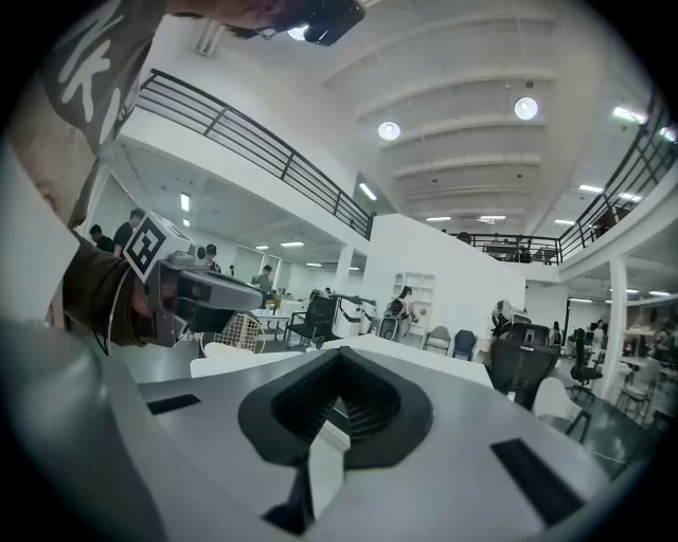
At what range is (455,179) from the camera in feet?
14.589

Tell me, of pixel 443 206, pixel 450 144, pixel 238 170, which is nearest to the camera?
pixel 238 170

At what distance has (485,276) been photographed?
2.738m

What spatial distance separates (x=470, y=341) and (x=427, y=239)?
2474 millimetres

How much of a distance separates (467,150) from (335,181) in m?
4.119

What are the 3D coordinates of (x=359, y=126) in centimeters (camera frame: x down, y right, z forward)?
(-414.7, 57.5, 365.7)

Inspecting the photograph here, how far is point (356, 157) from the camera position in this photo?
160.31 inches

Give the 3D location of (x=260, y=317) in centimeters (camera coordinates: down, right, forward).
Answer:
(76.6, -130.3, 240.8)

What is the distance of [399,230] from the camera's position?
401.0 cm

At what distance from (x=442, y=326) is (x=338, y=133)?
534.8 centimetres

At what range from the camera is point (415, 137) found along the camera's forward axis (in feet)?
11.430

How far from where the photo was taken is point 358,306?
3141 mm

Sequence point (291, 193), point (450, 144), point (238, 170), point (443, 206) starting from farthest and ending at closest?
point (443, 206) > point (450, 144) > point (291, 193) > point (238, 170)

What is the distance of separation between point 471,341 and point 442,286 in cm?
132.6

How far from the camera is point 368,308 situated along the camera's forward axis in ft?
11.368

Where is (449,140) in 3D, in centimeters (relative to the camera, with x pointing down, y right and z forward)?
(-372.0, 313.8, 325.0)

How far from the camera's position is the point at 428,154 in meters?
3.991

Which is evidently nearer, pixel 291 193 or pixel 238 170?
pixel 238 170

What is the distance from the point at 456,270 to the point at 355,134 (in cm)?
449.3

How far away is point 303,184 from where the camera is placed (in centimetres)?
294.6

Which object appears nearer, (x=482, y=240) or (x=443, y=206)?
(x=482, y=240)

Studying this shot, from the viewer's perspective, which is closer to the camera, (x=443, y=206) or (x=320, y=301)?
(x=320, y=301)

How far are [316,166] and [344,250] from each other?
2068 mm
